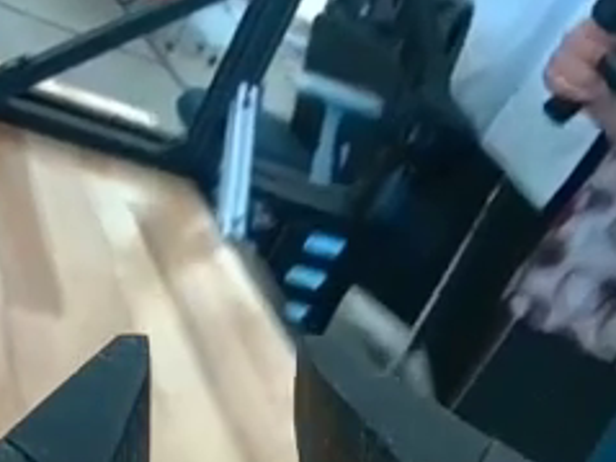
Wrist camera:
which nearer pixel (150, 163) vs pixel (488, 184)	Pixel (150, 163).
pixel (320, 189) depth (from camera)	979 mm.
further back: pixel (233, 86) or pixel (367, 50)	Pixel (367, 50).
